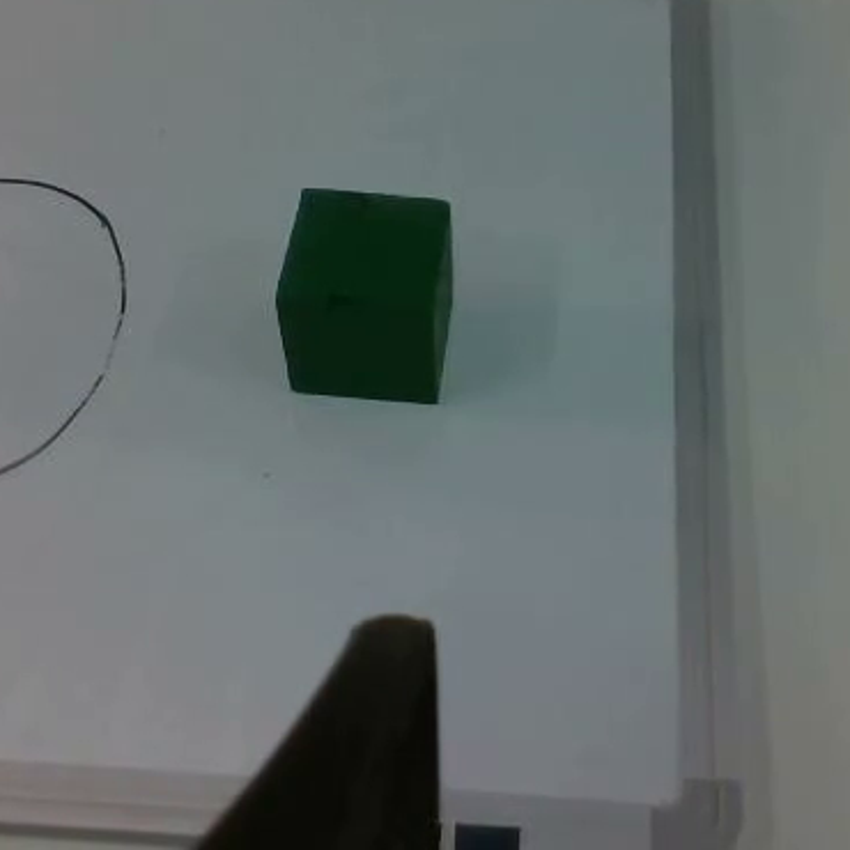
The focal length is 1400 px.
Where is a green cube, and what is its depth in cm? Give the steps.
Position in the image: (366, 295)
Edge pixels: (355, 398), (373, 195)
Apparent size = sqrt((373 - 355)^2 + (398 - 195)^2) = 204 px
Real size: about 6.8 cm
Distance from the camera = focal length * real size / apparent size = 1400 * 6.8 / 204 = 46.7 cm
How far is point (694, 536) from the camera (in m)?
0.43
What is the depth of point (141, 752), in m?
0.39
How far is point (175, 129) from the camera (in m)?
0.56
